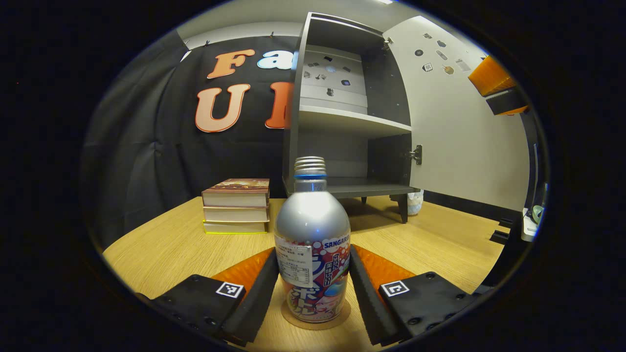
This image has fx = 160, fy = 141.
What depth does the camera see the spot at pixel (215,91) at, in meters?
0.615
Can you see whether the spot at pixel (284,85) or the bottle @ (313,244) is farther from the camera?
spot at pixel (284,85)
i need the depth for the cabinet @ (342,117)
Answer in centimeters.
33.0
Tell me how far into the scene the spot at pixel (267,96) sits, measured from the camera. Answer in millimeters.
677
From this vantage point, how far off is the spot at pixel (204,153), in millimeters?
661
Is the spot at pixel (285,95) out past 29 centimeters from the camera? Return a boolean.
True
